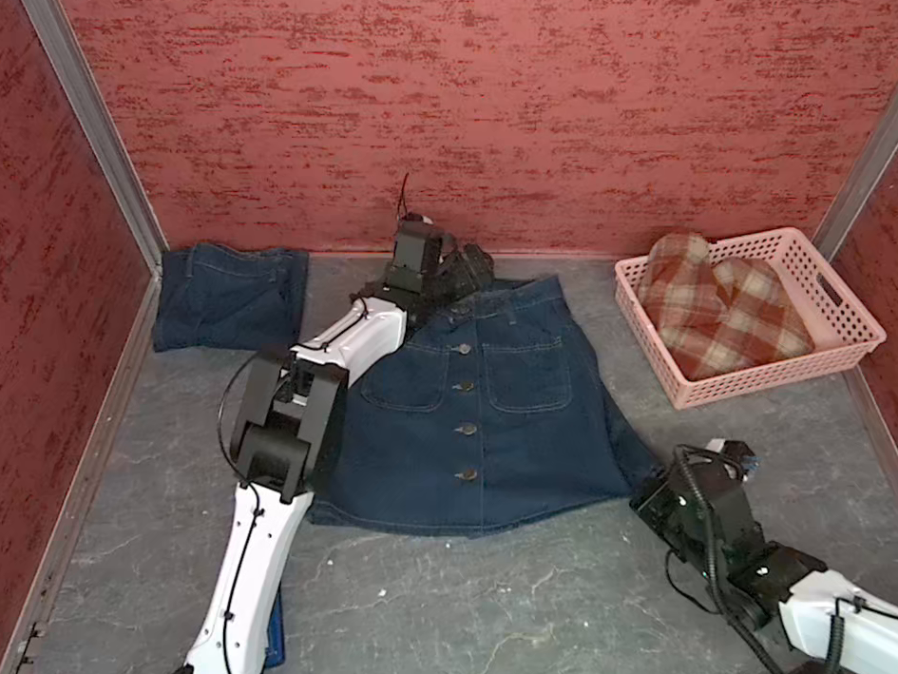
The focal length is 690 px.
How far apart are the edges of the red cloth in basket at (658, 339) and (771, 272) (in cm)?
24.9
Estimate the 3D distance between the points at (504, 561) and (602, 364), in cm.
35.9
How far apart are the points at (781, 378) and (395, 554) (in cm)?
63.1
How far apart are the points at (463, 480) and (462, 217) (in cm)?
47.1
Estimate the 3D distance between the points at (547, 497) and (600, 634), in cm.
17.6
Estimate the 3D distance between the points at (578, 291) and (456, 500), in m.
0.456
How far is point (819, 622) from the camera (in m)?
0.580
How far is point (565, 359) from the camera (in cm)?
108.2
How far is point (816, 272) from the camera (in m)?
1.144
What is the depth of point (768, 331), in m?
1.111
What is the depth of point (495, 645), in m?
0.825
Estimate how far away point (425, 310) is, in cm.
88.9
